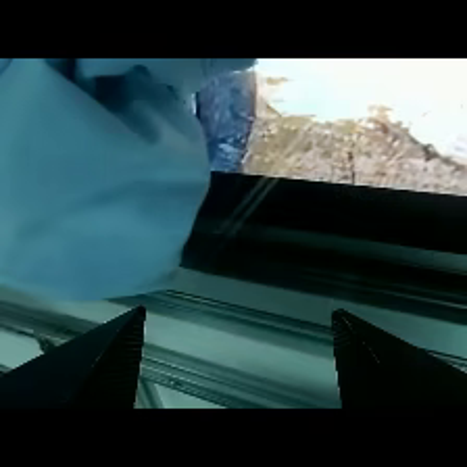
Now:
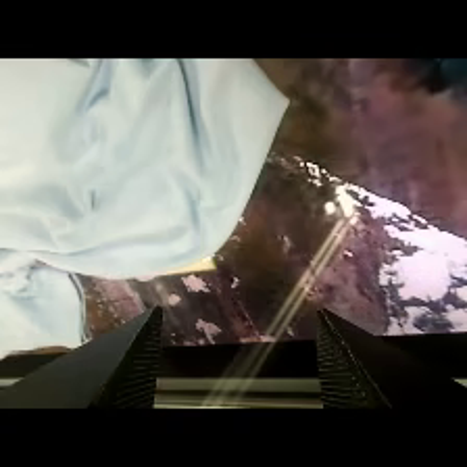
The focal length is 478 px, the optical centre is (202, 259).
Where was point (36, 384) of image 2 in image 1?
on the gripper
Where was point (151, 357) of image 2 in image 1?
on the gripper
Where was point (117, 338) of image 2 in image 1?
on the gripper
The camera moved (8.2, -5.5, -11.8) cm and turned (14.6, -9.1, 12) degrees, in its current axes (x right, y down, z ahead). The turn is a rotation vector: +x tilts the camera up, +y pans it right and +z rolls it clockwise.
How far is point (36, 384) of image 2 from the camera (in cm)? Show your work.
In image 1: it moves with the camera, so can't triangulate
Depth by eye ≈ 10.6 cm
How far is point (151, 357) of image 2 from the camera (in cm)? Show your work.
In image 1: it moves with the camera, so can't triangulate
Depth by eye ≈ 15.6 cm
